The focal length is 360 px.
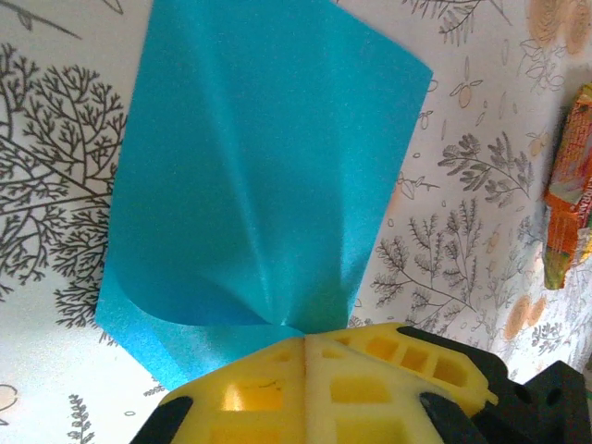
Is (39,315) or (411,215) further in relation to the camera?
(411,215)

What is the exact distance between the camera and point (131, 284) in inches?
3.74

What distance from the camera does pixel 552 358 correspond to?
1.283 ft

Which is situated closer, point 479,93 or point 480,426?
point 480,426

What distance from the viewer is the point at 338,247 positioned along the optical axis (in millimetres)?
136

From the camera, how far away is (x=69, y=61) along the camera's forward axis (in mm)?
74

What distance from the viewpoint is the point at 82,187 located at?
3.23 inches

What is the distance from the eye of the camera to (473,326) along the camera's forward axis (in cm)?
23.7

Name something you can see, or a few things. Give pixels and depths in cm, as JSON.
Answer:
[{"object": "paper", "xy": [269, 166], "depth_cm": 11.0}, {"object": "packet", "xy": [569, 203], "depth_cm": 22.3}]

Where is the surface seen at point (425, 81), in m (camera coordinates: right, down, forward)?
(0.049, -0.055, 0.139)

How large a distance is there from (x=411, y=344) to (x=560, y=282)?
0.175 metres

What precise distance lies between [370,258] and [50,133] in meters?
0.117

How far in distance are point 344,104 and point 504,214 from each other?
5.88 inches

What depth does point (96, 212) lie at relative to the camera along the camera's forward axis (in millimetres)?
85

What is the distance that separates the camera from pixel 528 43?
0.577 ft

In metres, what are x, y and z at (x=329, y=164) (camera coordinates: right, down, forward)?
(0.010, -0.020, 0.123)

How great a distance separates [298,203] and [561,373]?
10.8 centimetres

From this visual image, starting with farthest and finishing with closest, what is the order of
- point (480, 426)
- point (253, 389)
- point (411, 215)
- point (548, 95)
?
point (548, 95)
point (411, 215)
point (480, 426)
point (253, 389)
